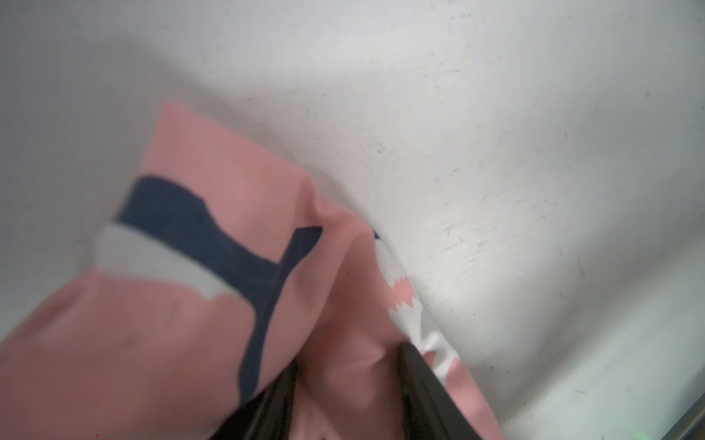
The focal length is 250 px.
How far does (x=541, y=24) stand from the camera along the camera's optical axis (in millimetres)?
122

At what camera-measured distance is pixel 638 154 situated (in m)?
0.166

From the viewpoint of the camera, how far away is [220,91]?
79 millimetres

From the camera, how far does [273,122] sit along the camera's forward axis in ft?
0.281

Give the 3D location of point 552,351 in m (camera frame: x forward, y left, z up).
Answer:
(0.164, -0.136, -0.085)

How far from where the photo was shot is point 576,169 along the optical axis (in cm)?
14.6

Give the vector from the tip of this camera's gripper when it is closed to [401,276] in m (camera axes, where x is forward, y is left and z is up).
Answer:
(0.012, -0.023, 0.026)

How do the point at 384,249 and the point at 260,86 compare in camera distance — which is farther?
the point at 384,249

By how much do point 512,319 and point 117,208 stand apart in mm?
190

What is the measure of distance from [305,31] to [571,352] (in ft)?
0.796

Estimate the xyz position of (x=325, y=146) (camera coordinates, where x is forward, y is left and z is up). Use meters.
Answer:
(0.093, 0.009, 0.025)

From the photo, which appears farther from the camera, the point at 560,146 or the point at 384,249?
the point at 560,146

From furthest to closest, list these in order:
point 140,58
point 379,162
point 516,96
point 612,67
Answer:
point 612,67, point 516,96, point 379,162, point 140,58

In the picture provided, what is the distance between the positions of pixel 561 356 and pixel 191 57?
254 millimetres

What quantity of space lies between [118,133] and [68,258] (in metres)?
0.038

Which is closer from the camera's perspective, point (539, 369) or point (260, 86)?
point (260, 86)

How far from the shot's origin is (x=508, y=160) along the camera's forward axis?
0.413 ft

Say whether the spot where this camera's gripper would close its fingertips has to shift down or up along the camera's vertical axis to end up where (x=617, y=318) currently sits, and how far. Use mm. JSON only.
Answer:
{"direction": "down", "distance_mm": 23}

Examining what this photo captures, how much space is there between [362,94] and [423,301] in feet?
0.302

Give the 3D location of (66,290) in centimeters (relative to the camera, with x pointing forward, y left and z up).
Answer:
(6.9, 8.0, -2.0)

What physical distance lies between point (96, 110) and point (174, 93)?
0.021m

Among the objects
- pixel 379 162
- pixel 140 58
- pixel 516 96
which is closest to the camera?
pixel 140 58

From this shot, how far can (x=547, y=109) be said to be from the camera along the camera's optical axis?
13.1 centimetres

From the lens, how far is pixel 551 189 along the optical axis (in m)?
0.140

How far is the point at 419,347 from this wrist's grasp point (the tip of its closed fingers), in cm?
2.9

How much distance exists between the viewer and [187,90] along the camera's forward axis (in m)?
0.076

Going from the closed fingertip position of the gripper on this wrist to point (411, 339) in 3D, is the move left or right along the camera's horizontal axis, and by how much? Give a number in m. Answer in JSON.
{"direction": "right", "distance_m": 0.023}
